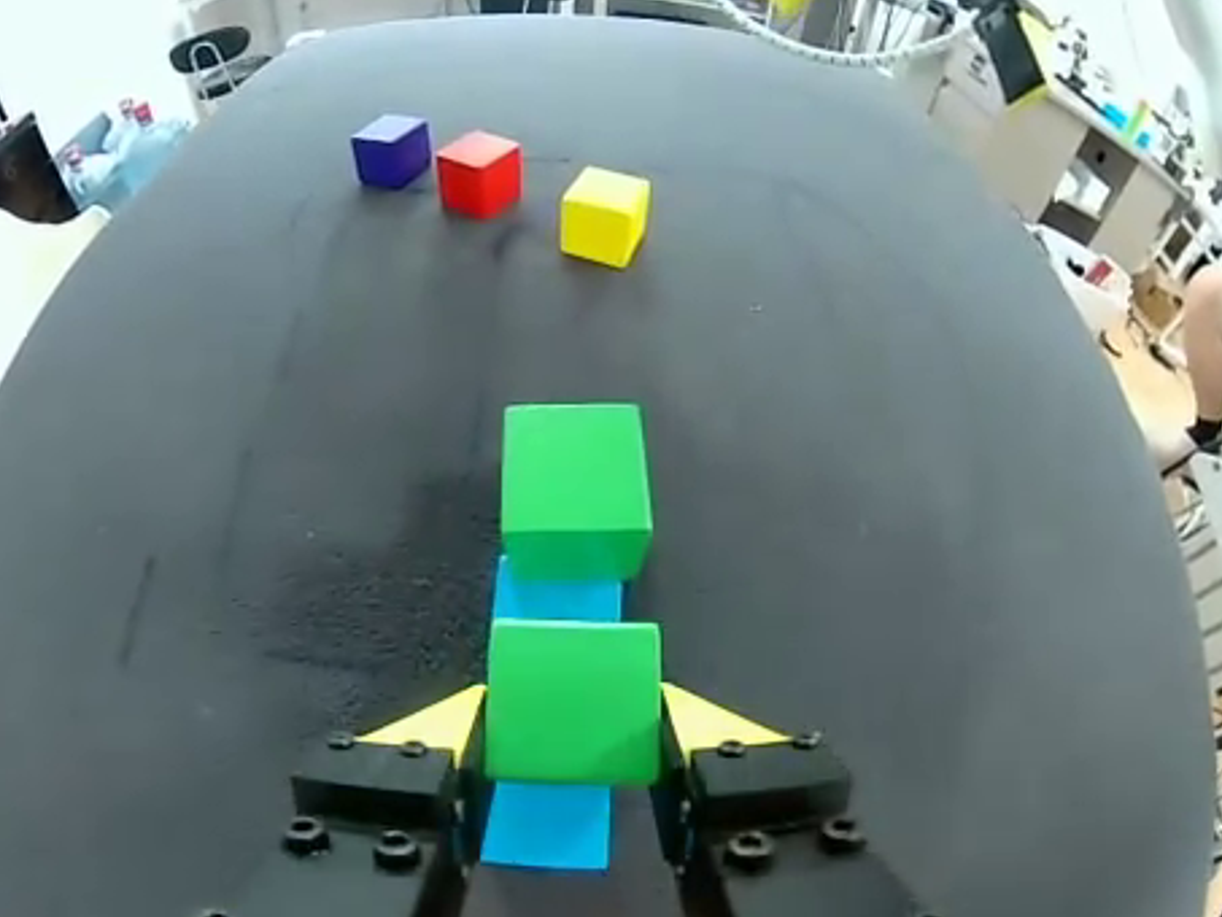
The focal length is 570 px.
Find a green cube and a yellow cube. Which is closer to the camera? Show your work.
Green cube: at (578, 505), depth ≈ 11.3 cm
Yellow cube: at (602, 203), depth ≈ 21.2 cm
Comparison: 11.3 < 21.2
Answer: green cube
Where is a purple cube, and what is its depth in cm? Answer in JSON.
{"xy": [392, 149], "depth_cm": 24.5}
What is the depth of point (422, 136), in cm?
25.7
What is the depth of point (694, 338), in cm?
21.8
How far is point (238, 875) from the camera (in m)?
0.115
